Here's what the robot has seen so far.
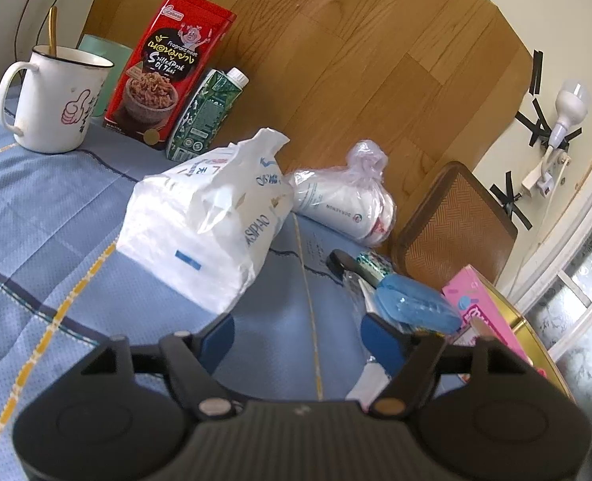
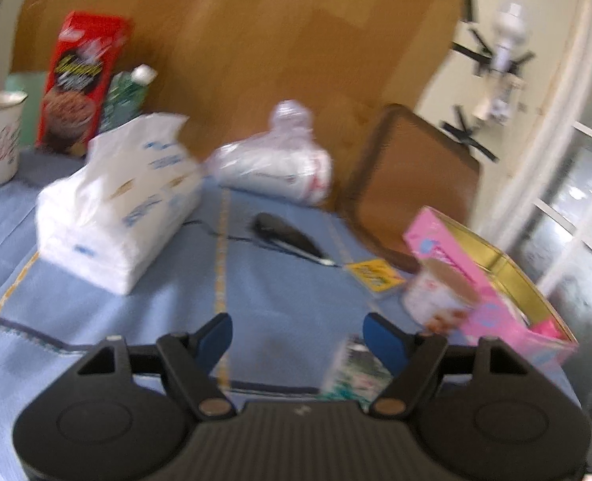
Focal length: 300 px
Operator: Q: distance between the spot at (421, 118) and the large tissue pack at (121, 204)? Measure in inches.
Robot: around 21.4 in
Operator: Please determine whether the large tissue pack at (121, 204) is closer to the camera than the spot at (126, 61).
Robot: yes
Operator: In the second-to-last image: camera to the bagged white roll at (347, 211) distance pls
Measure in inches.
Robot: around 16.5 in
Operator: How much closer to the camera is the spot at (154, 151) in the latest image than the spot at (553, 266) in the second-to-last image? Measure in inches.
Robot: 15.9 in
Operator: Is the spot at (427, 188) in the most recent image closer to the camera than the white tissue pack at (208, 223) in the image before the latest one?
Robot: no
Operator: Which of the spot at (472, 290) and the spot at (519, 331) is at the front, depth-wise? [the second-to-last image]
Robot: the spot at (472, 290)
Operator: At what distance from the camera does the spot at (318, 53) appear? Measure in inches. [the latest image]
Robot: around 16.4 in
